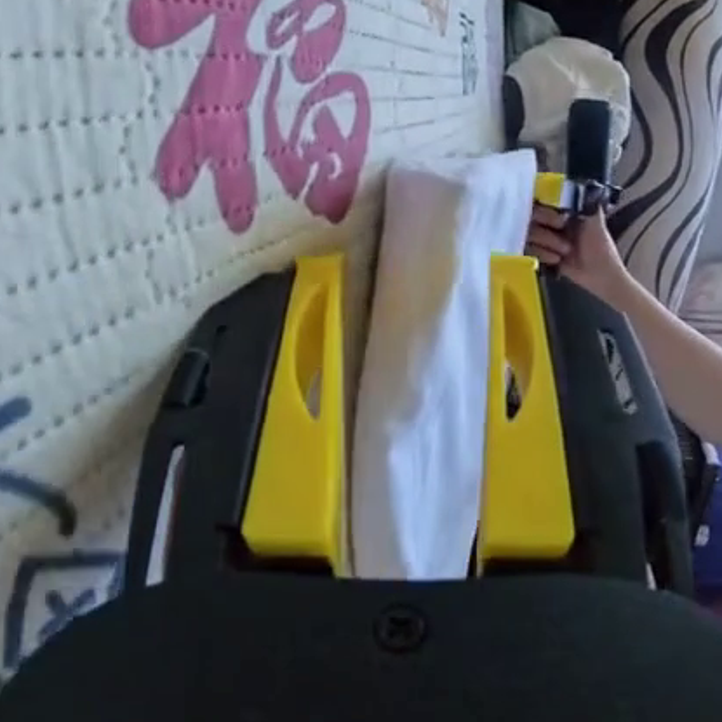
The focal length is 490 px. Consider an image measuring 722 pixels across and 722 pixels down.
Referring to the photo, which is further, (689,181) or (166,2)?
(689,181)

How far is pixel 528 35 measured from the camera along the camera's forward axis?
1.806ft

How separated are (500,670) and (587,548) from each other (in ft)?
0.08

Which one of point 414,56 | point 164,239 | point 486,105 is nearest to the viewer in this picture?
point 164,239

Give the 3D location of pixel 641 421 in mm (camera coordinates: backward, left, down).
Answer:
(-76, -48, 12)

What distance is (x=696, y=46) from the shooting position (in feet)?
1.91

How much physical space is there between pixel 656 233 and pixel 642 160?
0.406ft

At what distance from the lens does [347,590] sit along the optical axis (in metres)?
0.06

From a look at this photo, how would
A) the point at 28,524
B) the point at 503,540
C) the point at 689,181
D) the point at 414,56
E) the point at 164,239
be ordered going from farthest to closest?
the point at 689,181 → the point at 414,56 → the point at 164,239 → the point at 28,524 → the point at 503,540

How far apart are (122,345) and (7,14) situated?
0.243ft

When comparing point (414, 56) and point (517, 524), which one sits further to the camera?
point (414, 56)

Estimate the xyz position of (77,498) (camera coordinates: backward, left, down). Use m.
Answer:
(-0.102, 0.064, 0.034)

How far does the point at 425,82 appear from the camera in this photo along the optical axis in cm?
25.7

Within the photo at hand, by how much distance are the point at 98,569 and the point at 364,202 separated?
0.17m

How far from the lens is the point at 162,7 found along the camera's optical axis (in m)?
0.09

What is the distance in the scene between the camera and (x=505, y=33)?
1.761 feet

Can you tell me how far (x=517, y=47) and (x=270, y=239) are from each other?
617 millimetres

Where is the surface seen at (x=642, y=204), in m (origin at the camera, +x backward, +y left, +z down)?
(-0.664, -0.449, -0.233)

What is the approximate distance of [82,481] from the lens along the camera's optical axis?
0.337ft

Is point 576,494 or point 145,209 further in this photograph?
point 145,209

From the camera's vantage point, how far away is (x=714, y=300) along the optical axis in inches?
43.37

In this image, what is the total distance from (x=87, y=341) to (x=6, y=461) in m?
0.03

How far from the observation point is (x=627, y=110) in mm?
546
